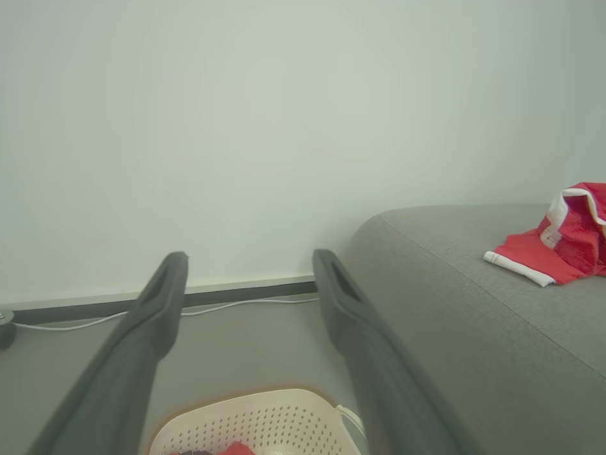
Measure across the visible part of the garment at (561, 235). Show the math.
True size ≈ 13.5 cm
Edges: (556, 195), (567, 282)
Size in the image = √((567 − 556)² + (282 − 195)²) = 88 px
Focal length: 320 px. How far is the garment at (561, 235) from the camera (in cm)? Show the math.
Depth = focal length × true size / size in the image = 320 × 13.5 / 88 = 49.1 cm
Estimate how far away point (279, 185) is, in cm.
75.8
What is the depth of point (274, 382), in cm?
68.1
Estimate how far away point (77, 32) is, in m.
0.49
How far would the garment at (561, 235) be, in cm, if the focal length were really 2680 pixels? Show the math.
Depth = focal length × true size / size in the image = 2680 × 13.5 / 88 = 411.1 cm
